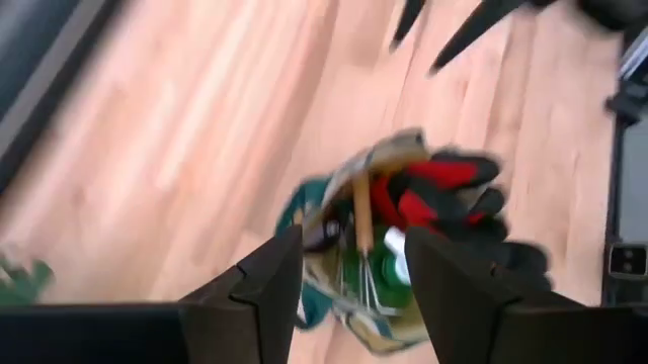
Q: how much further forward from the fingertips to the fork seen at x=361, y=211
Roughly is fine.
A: approximately 15 centimetres
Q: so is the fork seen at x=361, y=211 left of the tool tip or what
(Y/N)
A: N
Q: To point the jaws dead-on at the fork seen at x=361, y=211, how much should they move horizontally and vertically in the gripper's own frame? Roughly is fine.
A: right by 2 centimetres, down by 6 centimetres
